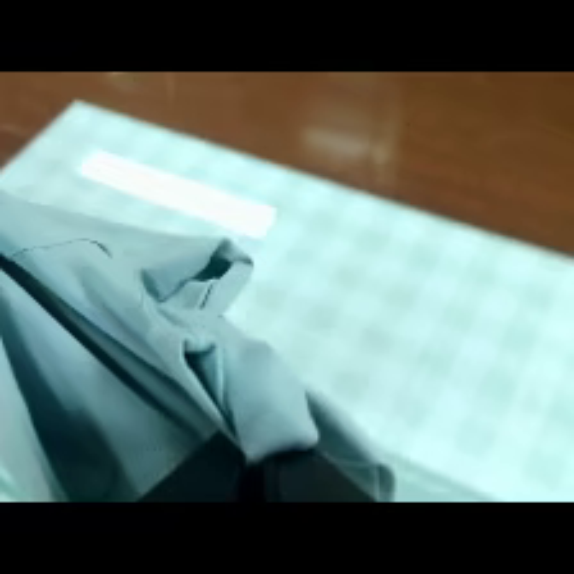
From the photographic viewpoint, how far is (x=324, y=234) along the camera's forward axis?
856 millimetres

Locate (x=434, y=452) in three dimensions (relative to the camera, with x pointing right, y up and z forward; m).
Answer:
(0.213, -0.153, 0.676)

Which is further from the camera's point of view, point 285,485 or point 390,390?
point 390,390

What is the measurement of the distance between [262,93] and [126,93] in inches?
9.70

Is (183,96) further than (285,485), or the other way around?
(183,96)

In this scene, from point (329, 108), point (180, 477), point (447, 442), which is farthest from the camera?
point (329, 108)

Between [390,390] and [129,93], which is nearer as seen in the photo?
[390,390]

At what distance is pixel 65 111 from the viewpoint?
104.7cm

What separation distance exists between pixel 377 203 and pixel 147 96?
1.546 feet

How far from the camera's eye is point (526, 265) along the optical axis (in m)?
0.796

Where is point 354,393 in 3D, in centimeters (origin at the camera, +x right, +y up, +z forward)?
(13.0, -9.2, 72.3)

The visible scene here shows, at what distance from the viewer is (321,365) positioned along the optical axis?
0.747 meters

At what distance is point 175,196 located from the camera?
0.923 meters

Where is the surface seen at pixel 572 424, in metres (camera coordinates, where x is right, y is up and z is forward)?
(0.371, -0.121, 0.678)

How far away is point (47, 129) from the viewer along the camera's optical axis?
1026 millimetres

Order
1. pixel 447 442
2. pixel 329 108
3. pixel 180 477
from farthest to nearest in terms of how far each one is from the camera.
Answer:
pixel 329 108
pixel 447 442
pixel 180 477

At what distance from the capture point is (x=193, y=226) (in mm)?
887

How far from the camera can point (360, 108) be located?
38.81 inches

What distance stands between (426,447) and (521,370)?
158 millimetres

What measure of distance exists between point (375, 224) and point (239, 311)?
9.52 inches

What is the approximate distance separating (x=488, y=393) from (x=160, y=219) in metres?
0.525

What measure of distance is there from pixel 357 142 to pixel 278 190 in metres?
0.160

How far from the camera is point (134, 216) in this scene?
0.908 metres
